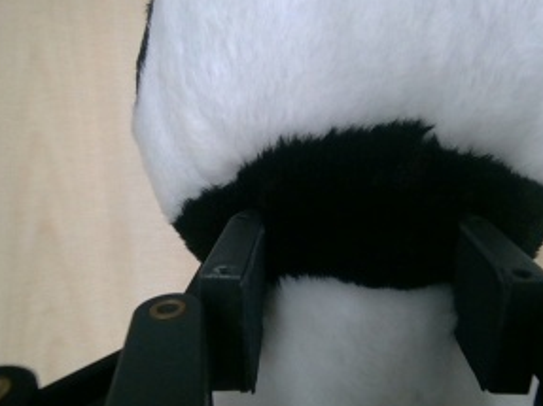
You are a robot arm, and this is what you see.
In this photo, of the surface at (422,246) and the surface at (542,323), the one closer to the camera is the surface at (542,323).
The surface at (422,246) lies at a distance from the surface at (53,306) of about 17 cm.
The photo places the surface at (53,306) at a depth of 19 cm.
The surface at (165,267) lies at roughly 19 cm from the camera.
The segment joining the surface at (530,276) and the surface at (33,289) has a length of 20 cm.
